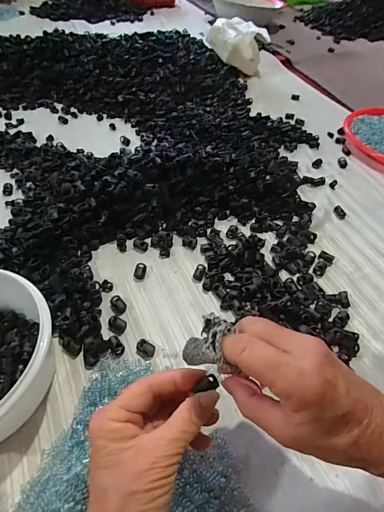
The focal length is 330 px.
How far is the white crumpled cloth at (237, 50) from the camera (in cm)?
79.6
